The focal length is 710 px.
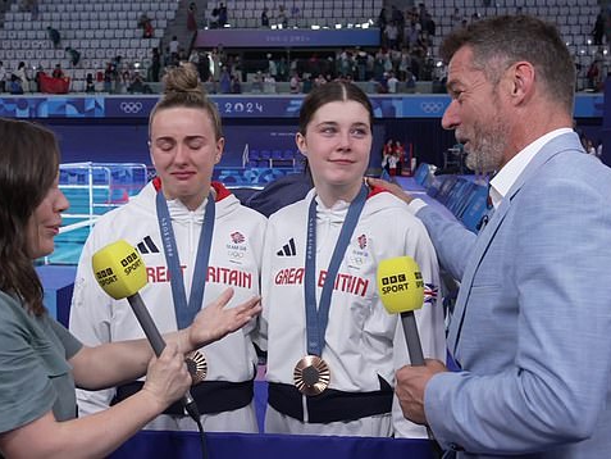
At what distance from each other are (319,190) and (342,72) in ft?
59.9

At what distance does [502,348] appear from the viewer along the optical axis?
1286 millimetres

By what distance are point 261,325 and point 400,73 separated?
18738mm

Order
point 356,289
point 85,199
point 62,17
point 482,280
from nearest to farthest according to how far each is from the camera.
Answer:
point 482,280 < point 356,289 < point 85,199 < point 62,17

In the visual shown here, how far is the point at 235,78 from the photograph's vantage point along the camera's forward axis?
1990cm

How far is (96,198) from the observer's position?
12.8 m

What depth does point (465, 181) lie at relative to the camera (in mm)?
6936

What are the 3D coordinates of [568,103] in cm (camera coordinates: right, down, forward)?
(50, -24, 138)

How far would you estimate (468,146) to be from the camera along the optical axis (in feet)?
4.83

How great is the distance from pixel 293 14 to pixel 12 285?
24700mm

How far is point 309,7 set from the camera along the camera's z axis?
2514 centimetres

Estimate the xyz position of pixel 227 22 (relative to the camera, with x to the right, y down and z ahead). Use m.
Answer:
(-2.67, -7.08, 24.11)

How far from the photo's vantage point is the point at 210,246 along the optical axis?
214 cm

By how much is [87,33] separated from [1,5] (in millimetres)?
4533

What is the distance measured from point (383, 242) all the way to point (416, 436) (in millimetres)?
550

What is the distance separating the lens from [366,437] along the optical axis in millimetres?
1643

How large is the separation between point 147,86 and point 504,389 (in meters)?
19.5

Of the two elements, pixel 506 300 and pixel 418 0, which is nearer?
pixel 506 300

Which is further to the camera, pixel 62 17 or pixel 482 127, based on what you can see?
pixel 62 17

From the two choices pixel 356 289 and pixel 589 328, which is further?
pixel 356 289

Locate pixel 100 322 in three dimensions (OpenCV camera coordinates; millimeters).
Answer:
(-620, 281, 2116)

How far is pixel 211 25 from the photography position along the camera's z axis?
78.3 feet

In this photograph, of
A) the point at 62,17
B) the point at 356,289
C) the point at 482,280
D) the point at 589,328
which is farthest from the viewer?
the point at 62,17
